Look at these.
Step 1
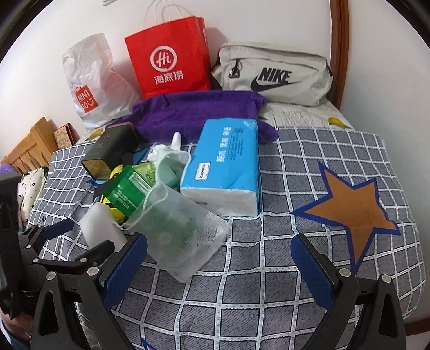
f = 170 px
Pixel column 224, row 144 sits 234 millimetres from the camera.
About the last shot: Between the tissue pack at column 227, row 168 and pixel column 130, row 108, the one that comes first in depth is the tissue pack at column 227, row 168.
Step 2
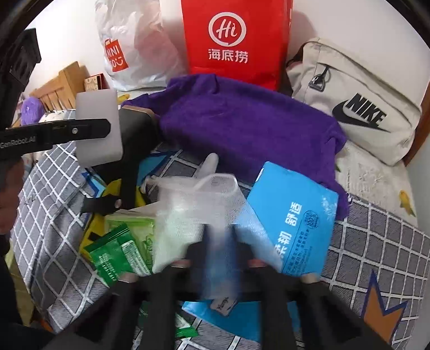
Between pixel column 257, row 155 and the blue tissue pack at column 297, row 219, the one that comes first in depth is the blue tissue pack at column 297, row 219.
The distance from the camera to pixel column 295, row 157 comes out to 240 millimetres.
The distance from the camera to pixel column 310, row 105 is 294 millimetres.
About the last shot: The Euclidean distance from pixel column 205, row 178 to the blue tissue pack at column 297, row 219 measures 95 millimetres.
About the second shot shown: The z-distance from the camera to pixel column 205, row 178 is 172 millimetres.
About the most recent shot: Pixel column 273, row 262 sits 107 millimetres from the camera.
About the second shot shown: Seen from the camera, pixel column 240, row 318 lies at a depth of 86 millimetres.
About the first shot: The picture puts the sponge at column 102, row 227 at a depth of 180 millimetres.
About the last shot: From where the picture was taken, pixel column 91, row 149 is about 140 millimetres away.
